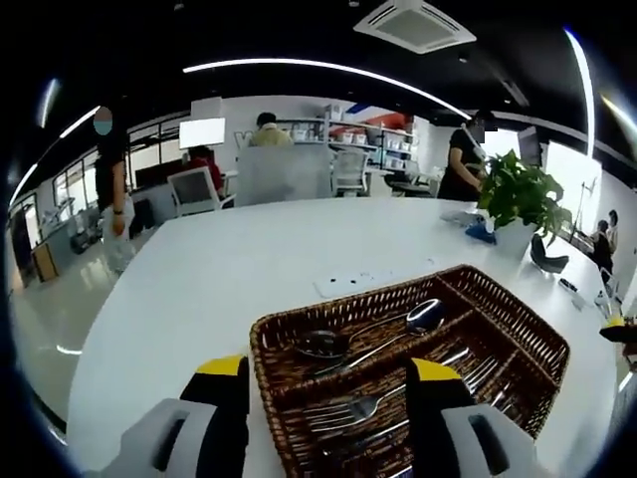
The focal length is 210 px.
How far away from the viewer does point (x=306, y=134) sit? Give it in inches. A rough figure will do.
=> 149 in
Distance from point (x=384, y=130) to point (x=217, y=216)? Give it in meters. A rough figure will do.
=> 4.62 m
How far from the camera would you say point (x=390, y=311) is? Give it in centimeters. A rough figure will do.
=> 26 cm
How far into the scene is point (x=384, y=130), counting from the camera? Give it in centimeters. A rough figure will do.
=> 405 cm
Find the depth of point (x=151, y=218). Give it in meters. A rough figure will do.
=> 2.49 m
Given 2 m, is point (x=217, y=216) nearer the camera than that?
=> Yes
